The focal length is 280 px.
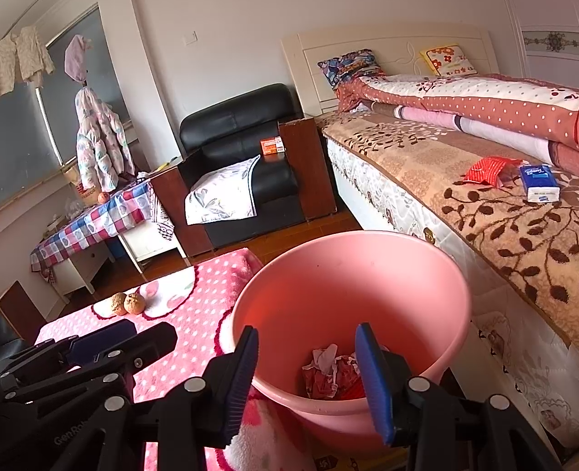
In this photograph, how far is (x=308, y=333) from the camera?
1.204 ft

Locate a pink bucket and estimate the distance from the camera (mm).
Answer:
[351, 277], 354 mm

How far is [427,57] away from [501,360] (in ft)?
6.832

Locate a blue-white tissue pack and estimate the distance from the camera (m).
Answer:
(540, 183), 0.269 m

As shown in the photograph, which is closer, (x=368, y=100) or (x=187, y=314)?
(x=187, y=314)

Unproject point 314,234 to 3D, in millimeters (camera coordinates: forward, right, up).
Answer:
(1426, 125, 7)

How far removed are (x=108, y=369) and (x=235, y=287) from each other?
26.1cm

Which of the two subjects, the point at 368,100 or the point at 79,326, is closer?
the point at 79,326

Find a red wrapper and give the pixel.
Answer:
(488, 171)

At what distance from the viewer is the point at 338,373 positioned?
1.107 feet

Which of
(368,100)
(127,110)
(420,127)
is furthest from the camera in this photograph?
(127,110)

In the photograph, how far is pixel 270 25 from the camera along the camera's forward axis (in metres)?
1.610

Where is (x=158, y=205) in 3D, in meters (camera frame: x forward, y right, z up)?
(1.419, -0.716, 0.175)

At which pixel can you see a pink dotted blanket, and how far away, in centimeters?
[195, 304], 35.8 centimeters

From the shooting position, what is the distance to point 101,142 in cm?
149.1

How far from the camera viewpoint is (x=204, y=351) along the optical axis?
0.906 ft

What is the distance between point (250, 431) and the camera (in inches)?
7.19

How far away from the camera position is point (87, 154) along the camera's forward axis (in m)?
1.428

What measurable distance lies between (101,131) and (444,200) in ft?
6.553

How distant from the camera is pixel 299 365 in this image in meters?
0.355

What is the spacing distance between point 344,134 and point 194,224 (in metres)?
0.927
